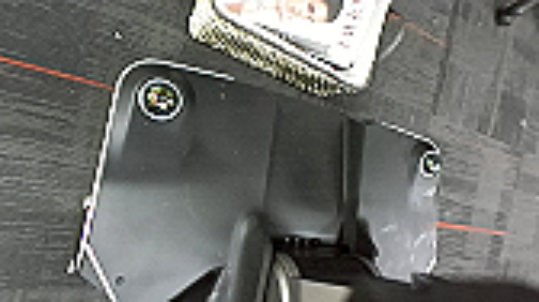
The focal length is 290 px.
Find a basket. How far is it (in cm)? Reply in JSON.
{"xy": [287, 46], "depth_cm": 56.1}
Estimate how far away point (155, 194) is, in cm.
38.0
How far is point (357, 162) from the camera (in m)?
0.54
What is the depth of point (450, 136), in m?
1.05
